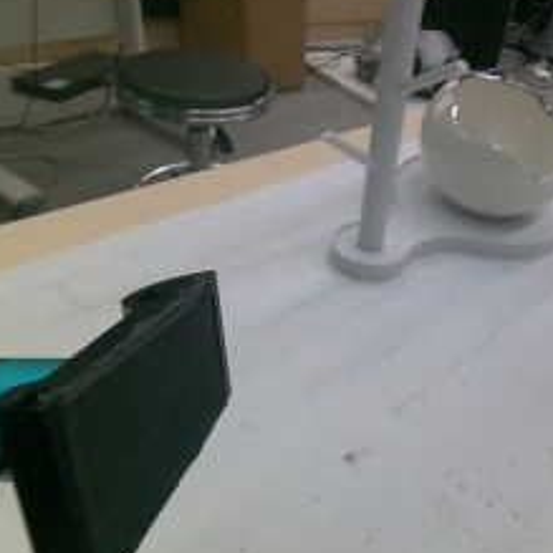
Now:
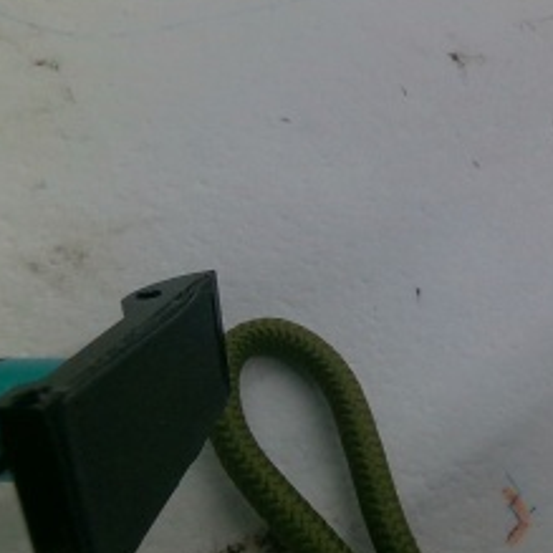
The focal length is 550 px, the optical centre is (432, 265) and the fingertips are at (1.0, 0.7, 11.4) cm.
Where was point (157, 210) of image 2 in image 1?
out of view
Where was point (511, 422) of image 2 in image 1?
out of view
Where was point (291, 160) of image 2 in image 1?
out of view
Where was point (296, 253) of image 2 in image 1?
out of view
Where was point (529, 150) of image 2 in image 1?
[403, 516]
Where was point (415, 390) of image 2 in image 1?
out of view
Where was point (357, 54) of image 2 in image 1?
[283, 481]
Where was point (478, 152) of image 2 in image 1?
[368, 531]
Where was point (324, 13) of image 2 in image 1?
[260, 455]
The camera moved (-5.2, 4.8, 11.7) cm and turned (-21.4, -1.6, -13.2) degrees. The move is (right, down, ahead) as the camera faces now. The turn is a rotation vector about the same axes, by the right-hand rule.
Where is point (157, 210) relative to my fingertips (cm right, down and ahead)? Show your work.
In image 1: out of view, so can't triangulate
Depth ≈ 12.3 cm
Right of the camera = (x − centre x) × depth / focal length = (157 − 432) × 12.3 / 550 = -6.2 cm
Down from the camera = (y − centre y) × depth / focal length = (210 − 265) × 12.3 / 550 = -1.2 cm
From the fingertips = (right, down, depth) − fingertips = (-6.2, -1.2, 12.3) − (1.0, 0.7, 11.4) = (-7.2, -1.9, 0.9) cm
Between the fingers? no
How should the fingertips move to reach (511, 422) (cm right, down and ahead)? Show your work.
In image 1: out of view, so can't triangulate
Depth ≈ 12.6 cm
Right of the camera = (x − centre x) × depth / focal length = (511 − 432) × 12.6 / 550 = 1.8 cm
Down from the camera = (y − centre y) × depth / focal length = (422 − 265) × 12.6 / 550 = 3.6 cm
From the fingertips = (right, down, depth) − fingertips = (1.8, 3.6, 12.6) − (1.0, 0.7, 11.4) = (0.8, 2.9, 1.2) cm
Between the fingers? no
